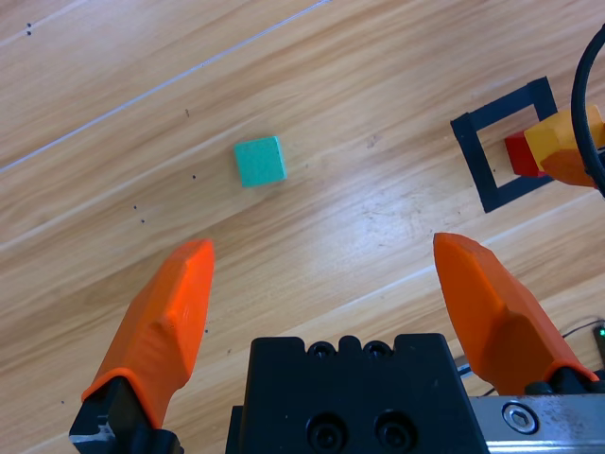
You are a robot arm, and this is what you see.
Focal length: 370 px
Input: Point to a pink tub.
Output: This photo doesn't show any pink tub.
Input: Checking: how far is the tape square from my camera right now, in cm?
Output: 37.2 cm
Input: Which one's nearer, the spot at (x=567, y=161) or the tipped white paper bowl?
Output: I can't see the tipped white paper bowl here.
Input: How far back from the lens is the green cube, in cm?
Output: 33.3 cm
